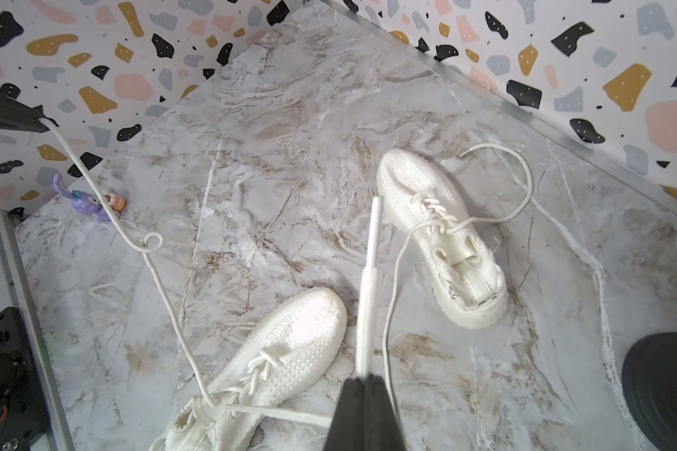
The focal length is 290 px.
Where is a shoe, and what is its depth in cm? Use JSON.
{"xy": [425, 210], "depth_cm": 34.2}
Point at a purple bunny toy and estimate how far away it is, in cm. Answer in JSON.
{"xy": [84, 202], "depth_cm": 44.3}
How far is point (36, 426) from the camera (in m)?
0.363
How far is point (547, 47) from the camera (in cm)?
38.0
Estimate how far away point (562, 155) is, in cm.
40.2
